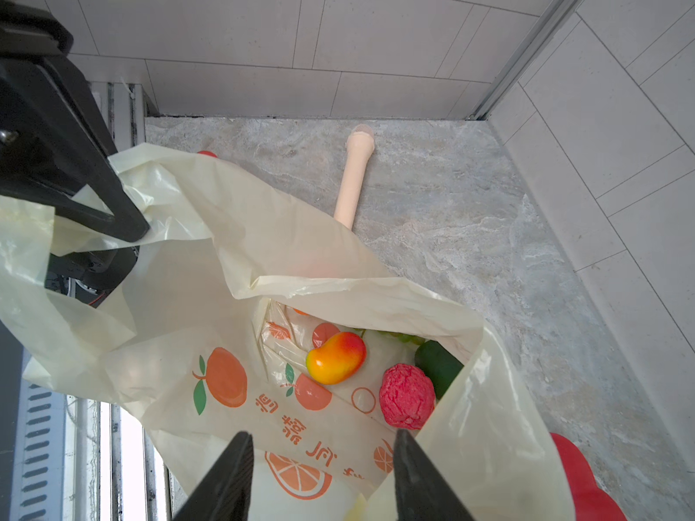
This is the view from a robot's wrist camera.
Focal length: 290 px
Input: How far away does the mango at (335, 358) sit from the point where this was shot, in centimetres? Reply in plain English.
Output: Around 34.0 centimetres.
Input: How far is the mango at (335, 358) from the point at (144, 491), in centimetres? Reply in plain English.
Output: ~23.1 centimetres
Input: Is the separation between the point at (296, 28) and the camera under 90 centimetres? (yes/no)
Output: yes
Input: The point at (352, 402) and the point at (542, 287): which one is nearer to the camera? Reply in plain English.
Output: It's the point at (352, 402).
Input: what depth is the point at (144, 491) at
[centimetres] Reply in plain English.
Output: Approximately 26.7 centimetres.
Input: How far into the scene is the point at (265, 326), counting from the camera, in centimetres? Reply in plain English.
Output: 36.5 centimetres from the camera.
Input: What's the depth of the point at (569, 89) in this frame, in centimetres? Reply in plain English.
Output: 58.2 centimetres or so.
